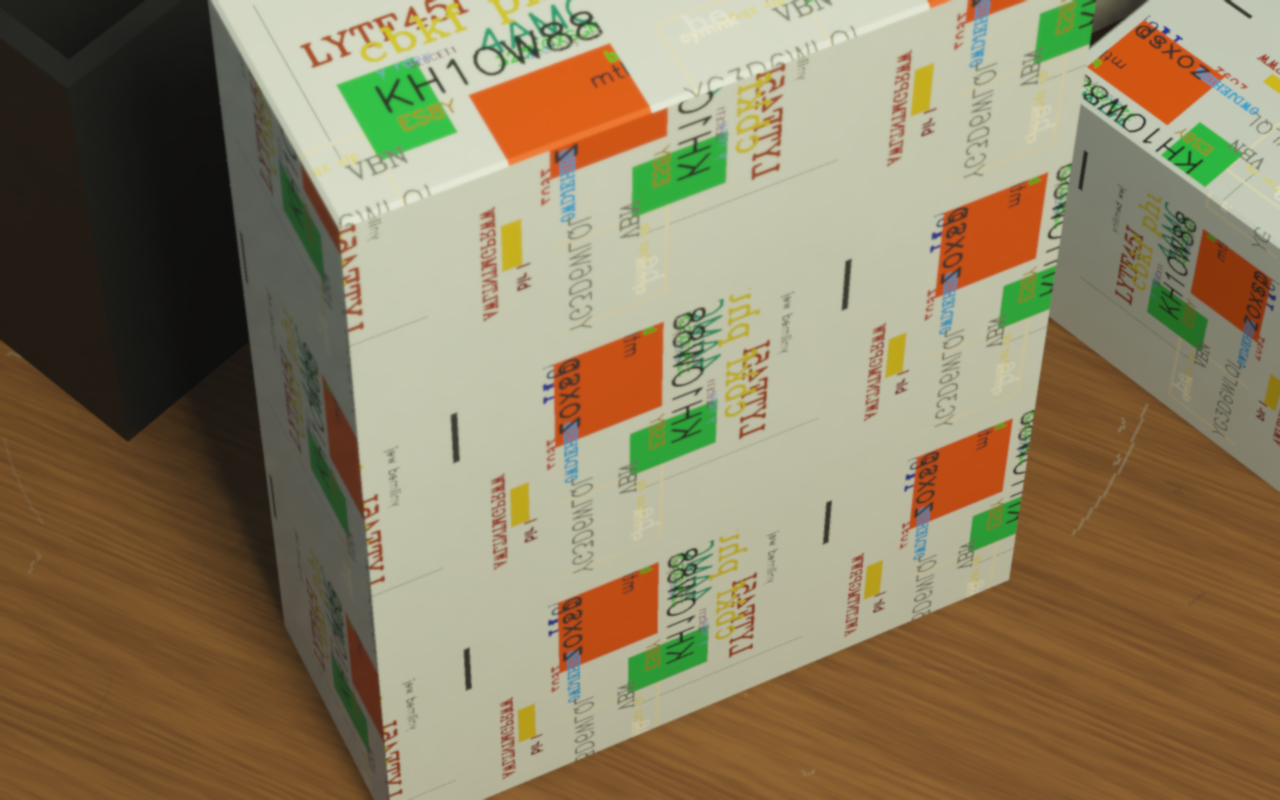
### How far is pixel 1156,114 from me, looking through this camera? Give it in millimeters. Digits only.
833

### Identify whichever of pixel 238,113 and pixel 1135,13 lies farther from the camera.
pixel 1135,13

### What's the depth of pixel 687,131 in this frame? Give it in millimeters. Digits only.
677

